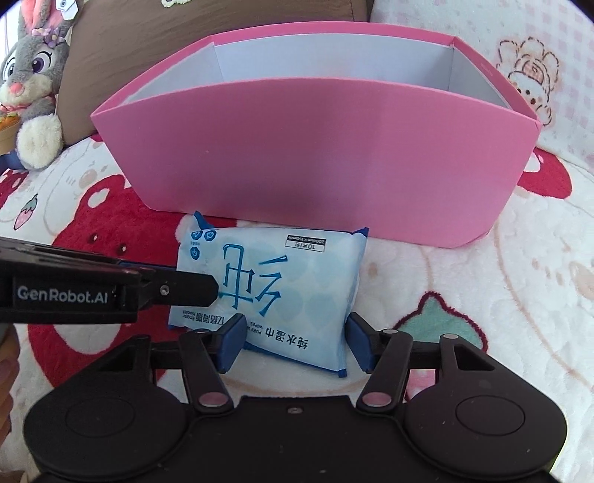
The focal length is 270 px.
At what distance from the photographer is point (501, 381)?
52 millimetres

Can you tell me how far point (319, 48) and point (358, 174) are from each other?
0.21 metres

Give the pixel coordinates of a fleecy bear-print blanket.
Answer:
(482,268)

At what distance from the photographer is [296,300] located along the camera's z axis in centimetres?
12.7

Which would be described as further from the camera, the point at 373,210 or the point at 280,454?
the point at 373,210

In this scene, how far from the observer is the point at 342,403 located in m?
0.06

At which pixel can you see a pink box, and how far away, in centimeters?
(315, 148), 13.7 centimeters

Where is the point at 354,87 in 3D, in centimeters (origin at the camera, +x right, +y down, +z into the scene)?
(2.6, -7.4, 10.2)

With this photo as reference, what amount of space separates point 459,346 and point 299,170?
122 millimetres

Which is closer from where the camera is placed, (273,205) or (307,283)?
(307,283)

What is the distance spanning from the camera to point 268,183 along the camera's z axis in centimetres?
16.9

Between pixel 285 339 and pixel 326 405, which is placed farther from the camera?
pixel 285 339

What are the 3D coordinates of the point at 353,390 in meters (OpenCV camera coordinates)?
(0.031, 0.071, 0.133)

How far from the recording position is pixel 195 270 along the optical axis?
0.16m

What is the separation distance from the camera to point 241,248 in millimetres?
149

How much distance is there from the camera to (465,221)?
5.80 inches

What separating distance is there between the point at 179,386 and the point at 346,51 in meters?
0.34

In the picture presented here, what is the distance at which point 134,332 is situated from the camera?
0.17m

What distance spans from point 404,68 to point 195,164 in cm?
24.5
